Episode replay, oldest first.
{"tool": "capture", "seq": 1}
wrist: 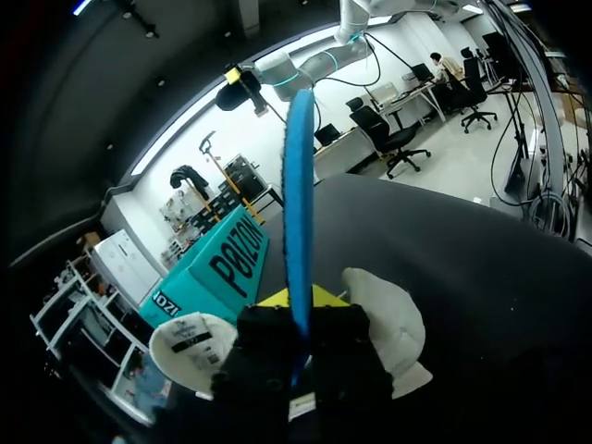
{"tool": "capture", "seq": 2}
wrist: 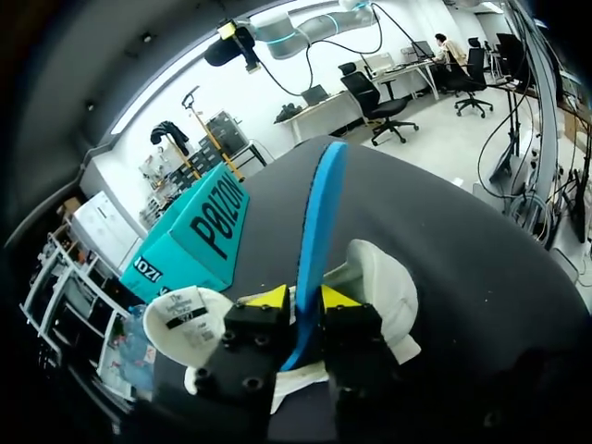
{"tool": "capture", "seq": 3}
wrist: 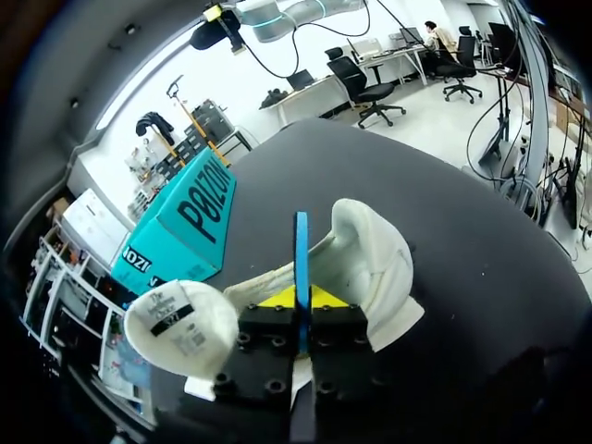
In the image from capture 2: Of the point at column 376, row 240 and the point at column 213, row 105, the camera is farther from the point at column 213, row 105.
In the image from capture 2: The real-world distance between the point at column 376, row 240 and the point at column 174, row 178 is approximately 304 cm.
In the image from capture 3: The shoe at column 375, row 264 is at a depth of 10 cm.
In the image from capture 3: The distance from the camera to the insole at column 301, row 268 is 11 cm.
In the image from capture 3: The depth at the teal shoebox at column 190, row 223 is 31 cm.
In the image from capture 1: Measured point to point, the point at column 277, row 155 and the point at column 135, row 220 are 283 cm apart.
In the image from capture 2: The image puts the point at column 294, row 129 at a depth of 272 cm.
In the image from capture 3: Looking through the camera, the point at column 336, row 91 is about 273 cm away.
